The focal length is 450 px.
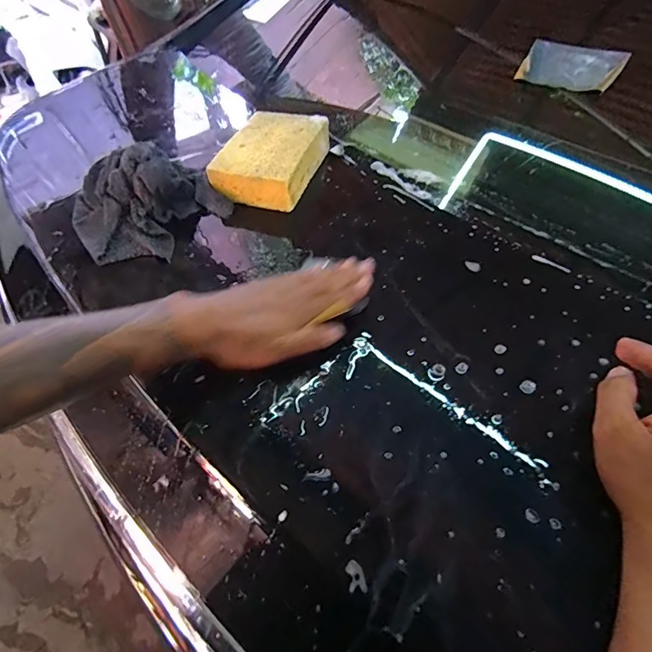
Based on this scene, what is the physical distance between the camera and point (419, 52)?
1634mm

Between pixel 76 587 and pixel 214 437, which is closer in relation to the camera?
pixel 214 437

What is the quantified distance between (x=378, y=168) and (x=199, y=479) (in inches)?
17.63

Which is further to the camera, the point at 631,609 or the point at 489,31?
the point at 489,31

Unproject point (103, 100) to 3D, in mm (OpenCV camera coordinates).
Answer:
(-680, -691, 1374)

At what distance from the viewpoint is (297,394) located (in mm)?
386

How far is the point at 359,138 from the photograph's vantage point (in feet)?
2.104

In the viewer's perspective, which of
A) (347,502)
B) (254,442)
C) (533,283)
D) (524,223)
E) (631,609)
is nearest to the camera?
(631,609)

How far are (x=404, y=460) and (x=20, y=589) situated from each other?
5.095 feet

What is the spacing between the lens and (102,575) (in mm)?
1342

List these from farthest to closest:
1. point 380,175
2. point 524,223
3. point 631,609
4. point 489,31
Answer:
point 489,31 > point 380,175 > point 524,223 > point 631,609

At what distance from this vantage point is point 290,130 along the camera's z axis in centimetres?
56.9

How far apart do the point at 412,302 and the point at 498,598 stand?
9.91 inches

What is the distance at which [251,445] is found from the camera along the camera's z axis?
37.1 centimetres

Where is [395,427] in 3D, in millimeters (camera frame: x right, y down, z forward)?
(57, 83, 365)

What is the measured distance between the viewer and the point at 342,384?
1.268 ft

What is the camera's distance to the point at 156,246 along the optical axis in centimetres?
50.1

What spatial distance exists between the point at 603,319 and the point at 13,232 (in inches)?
59.98

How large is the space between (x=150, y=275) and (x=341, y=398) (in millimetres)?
259

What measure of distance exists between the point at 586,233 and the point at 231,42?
1.156 m

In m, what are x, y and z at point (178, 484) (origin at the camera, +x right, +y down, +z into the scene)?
(-0.130, 0.140, 0.396)

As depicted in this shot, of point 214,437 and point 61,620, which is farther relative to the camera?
point 61,620

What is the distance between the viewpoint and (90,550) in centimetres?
137.9
